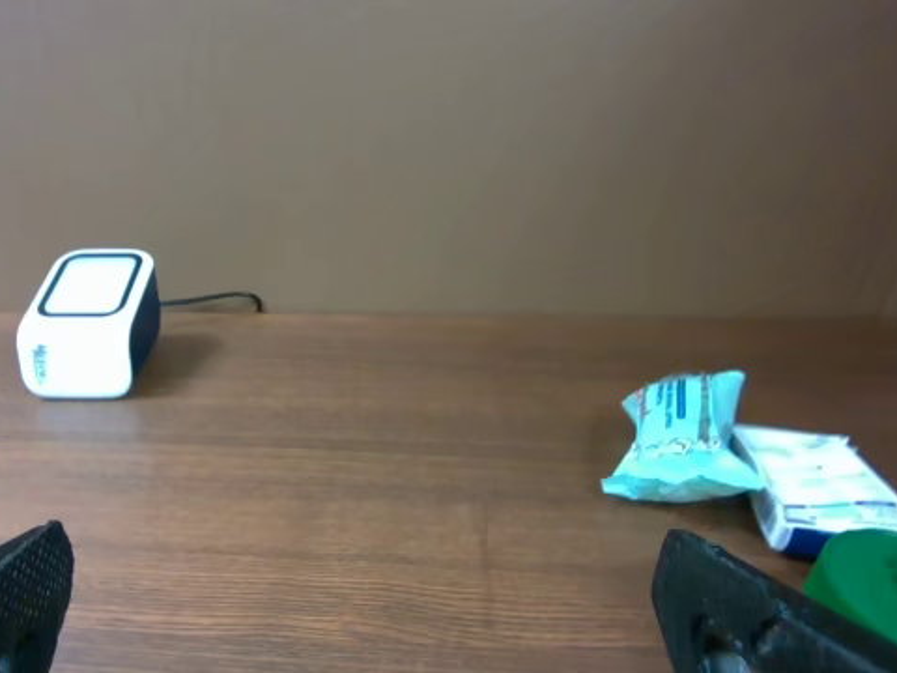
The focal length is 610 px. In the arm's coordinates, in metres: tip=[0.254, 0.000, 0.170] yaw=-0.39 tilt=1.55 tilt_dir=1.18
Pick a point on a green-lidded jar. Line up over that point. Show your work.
Green-lidded jar: at (888, 578)
Going straight down, the gripper lands: below the image
Gap right in the image ≈ 0.190 m
Gap up in the image ≈ 0.088 m
Image right, in the arm's axes = (cos(yaw), sin(yaw)) = (cos(-0.39), sin(-0.39)) = (0.925, -0.380)
Image up, in the arm's axes = (-sin(yaw), cos(yaw)) = (0.380, 0.925)
Move = gap right × image right + gap up × image up = 0.190 × (0.925, -0.380) + 0.088 × (0.380, 0.925) = (0.209, 0.009) m
New position = tip + move = (0.254, 0.000) + (0.209, 0.009) = (0.463, 0.009) m
Length of the move = √(0.209² + 0.009²) = 0.209 m
Lined up already (within 0.02 m)? 0.209 ≥ 0.02, so no
